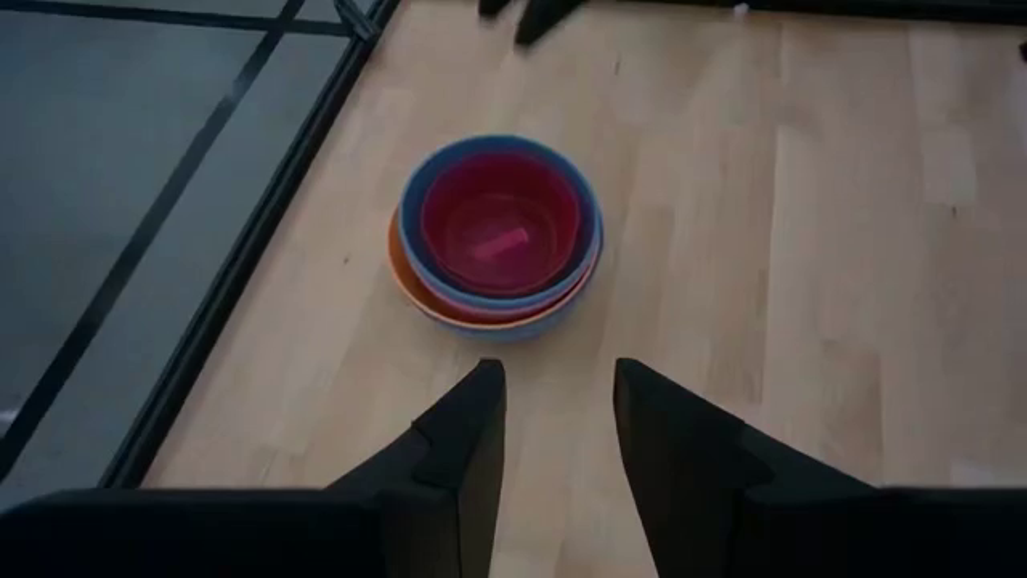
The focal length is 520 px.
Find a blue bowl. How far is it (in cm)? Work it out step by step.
Pixel: (498, 143)
Opposite edges: (400, 223), (600, 223)
Apparent size = 600 - 400 = 200 px
Physical size ~ 15.7 cm
Depth = focal length * physical size / apparent size = 520 * 15.7 / 200 = 40.8 cm
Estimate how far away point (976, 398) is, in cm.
39.8
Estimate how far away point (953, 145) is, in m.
0.506
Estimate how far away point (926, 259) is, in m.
0.454
